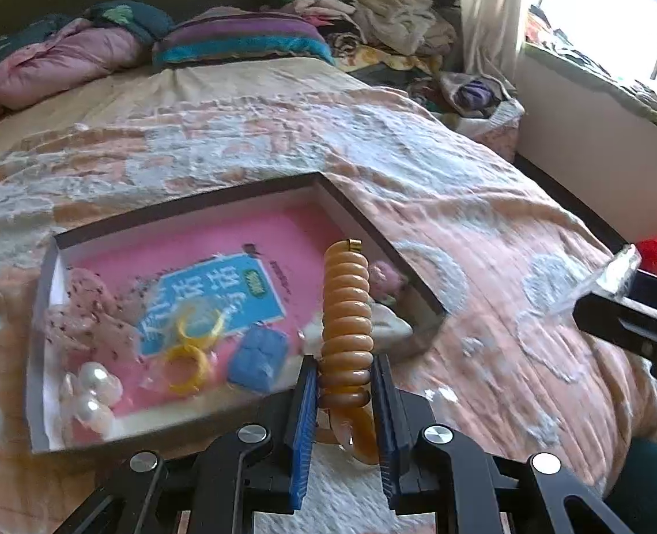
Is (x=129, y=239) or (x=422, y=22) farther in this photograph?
(x=422, y=22)

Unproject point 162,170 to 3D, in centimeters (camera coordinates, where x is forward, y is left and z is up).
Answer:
(43.9, 22.9, 13.3)

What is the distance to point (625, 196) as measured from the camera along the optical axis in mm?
1162

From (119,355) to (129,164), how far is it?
13.95 inches

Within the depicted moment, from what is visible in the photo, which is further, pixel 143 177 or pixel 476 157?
pixel 476 157

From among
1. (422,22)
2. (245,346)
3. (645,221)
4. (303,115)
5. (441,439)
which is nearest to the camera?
(441,439)

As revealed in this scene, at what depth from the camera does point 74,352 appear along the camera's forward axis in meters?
0.19

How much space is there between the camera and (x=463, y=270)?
0.33 meters

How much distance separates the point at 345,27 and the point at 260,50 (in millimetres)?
623

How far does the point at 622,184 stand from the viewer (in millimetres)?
1156

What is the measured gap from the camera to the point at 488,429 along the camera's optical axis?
8.80 inches

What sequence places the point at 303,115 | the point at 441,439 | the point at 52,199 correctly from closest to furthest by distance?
1. the point at 441,439
2. the point at 52,199
3. the point at 303,115

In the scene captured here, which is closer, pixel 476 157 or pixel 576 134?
pixel 476 157

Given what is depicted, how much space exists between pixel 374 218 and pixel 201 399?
25.8cm

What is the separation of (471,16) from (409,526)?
2004mm

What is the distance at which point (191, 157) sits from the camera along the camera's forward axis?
47.0cm

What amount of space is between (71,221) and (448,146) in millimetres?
590

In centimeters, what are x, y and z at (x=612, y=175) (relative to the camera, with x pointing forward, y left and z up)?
(119.1, -128.3, 43.8)

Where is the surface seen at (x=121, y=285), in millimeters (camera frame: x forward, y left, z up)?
(282, 187, -15)

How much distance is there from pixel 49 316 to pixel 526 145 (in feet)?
6.42

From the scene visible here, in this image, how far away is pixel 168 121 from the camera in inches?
22.21

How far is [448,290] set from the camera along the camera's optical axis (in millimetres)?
312

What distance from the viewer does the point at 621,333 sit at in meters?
0.10
